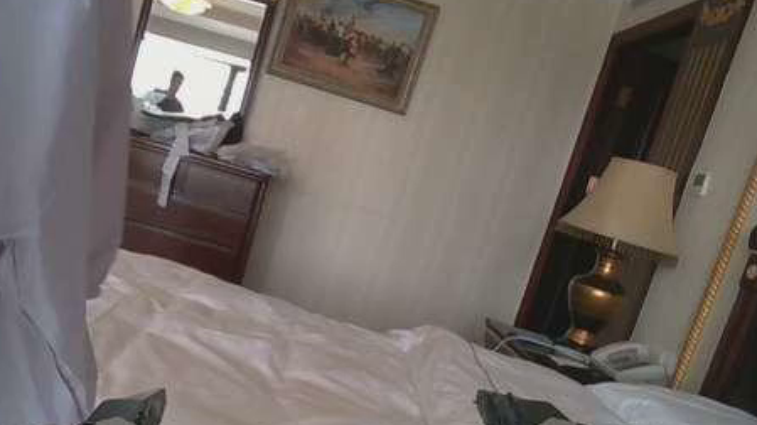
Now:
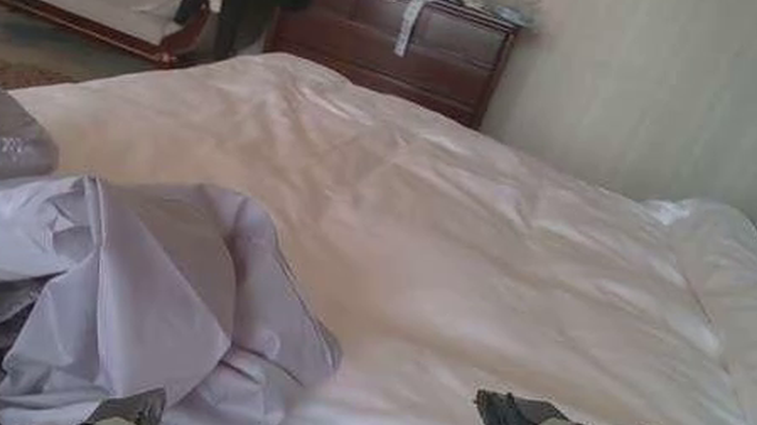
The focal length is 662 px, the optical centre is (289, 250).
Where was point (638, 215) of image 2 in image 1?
[381, 347]
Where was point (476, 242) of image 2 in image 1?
[228, 409]
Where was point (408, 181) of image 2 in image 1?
[163, 351]
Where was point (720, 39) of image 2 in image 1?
[433, 178]
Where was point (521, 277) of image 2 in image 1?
out of view
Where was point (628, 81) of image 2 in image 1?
[367, 217]
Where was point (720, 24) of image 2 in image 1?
[430, 166]
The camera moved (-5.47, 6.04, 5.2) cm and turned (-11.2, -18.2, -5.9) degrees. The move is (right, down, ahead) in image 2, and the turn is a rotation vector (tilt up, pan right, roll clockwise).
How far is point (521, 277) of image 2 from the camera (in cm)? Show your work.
Match in image 1: out of view, so can't triangulate
Estimated depth ≈ 86.8 cm
